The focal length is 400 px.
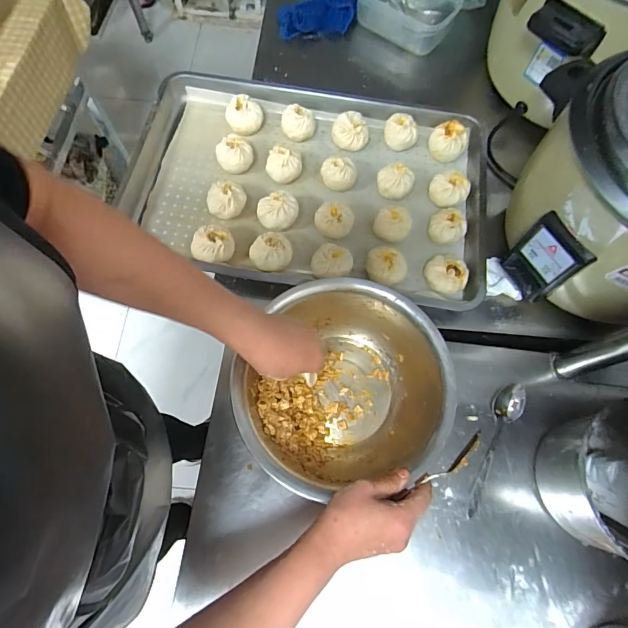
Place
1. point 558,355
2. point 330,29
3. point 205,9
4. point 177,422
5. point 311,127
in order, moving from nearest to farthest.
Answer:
point 558,355
point 311,127
point 330,29
point 177,422
point 205,9

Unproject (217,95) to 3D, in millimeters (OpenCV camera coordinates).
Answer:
(-183, -413, 748)

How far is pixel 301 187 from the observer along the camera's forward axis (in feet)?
2.293

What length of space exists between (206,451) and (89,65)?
85.79 inches

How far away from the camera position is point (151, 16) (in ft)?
6.590

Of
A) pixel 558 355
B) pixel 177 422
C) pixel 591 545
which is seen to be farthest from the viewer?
pixel 177 422

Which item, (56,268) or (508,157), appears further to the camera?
(508,157)

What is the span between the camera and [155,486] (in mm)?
647

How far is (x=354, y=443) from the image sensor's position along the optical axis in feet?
1.805

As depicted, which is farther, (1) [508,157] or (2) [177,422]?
(2) [177,422]

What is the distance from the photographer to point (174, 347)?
1390 mm

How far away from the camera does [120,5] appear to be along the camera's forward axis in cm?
203.8

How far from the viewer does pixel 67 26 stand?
1076 mm

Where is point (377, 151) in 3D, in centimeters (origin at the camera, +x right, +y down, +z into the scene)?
(11.5, -29.7, 72.3)

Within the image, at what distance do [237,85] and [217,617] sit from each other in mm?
794

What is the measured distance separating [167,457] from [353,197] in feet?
1.861

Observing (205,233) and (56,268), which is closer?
(56,268)

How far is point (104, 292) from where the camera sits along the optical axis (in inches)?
14.60

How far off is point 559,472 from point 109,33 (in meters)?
2.656

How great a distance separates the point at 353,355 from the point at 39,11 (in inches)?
45.89

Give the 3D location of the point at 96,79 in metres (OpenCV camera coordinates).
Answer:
(-1.066, -1.150, 1.944)

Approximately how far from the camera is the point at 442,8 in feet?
2.820

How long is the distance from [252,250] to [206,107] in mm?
339
